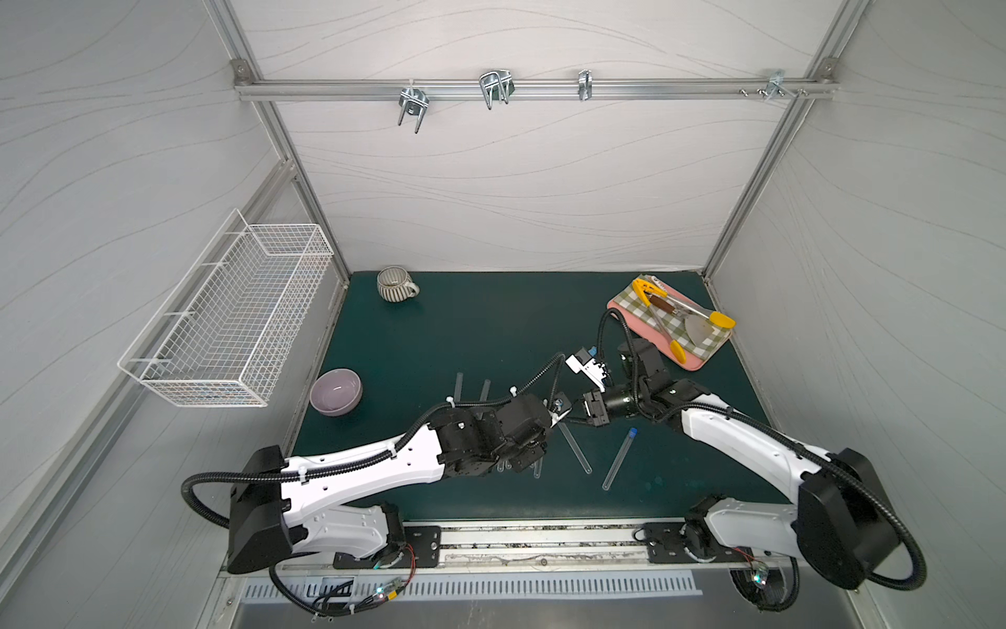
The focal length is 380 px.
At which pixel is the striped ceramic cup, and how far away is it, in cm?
(394, 282), 119.6 cm
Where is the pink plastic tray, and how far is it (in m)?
(681, 294), 1.172 m
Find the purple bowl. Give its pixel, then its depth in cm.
(338, 392), 93.8 cm
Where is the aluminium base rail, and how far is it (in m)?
(465, 543), 0.761 m
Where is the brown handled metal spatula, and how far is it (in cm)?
(699, 329), 108.9 cm
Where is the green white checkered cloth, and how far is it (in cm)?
(689, 328), 107.6 cm
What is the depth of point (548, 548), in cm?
75.7
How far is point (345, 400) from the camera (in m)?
0.91
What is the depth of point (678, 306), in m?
1.15
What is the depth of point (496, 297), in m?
1.16
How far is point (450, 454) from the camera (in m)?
0.49
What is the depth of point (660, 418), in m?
0.62
